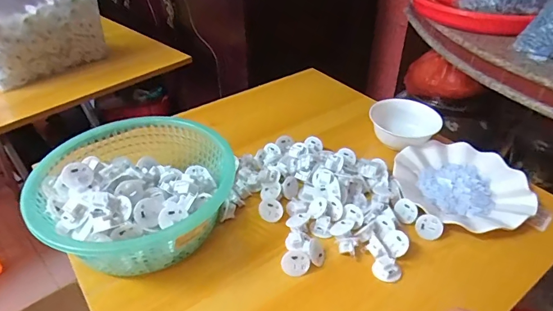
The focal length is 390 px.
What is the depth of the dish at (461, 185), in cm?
57.1
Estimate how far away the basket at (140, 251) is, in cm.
51.3
